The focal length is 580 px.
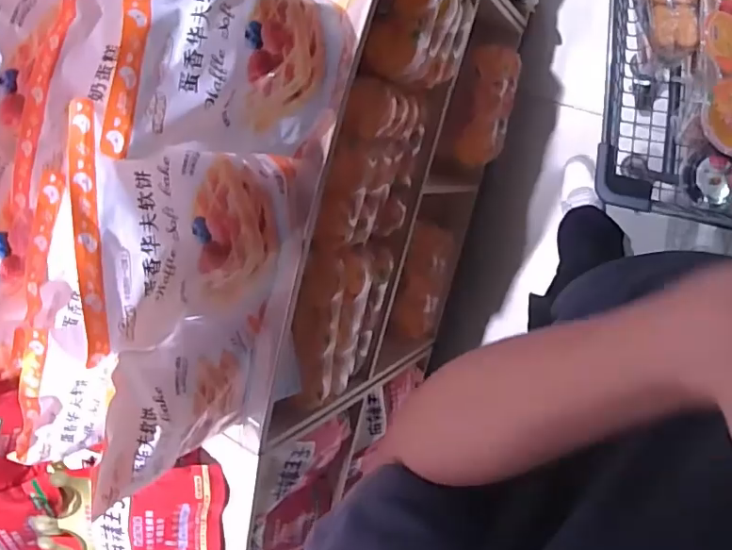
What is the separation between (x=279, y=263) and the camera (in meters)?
0.710

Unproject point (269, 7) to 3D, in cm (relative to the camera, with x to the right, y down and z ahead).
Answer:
(-10.3, -26.2, 53.0)

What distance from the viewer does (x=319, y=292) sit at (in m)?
0.892

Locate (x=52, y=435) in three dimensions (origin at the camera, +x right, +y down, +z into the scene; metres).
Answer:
(-0.399, 0.210, 0.635)

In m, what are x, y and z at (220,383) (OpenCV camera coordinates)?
(-0.173, 0.130, 0.664)

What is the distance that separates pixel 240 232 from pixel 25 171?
249mm

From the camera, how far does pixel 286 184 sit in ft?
2.297

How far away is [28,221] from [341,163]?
447 millimetres

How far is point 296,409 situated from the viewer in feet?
3.086

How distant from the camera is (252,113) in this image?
584 mm

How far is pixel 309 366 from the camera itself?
909mm

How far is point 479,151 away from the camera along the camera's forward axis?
1205 millimetres

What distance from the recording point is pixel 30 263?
0.533 meters

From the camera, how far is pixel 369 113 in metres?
0.808
